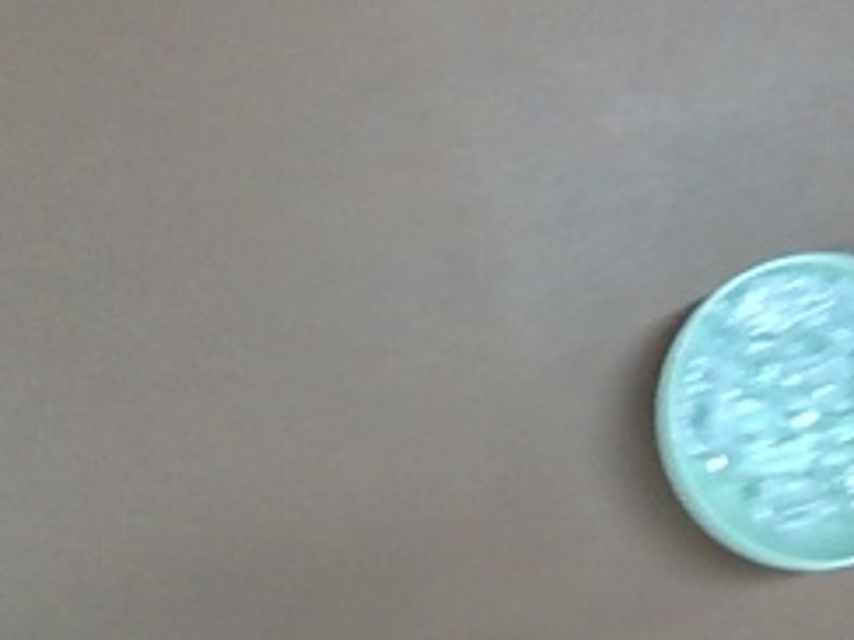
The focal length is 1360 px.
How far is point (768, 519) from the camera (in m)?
0.59
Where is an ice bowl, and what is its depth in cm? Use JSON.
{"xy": [820, 414], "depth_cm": 59.6}
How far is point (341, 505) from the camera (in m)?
0.61
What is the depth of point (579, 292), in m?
0.62
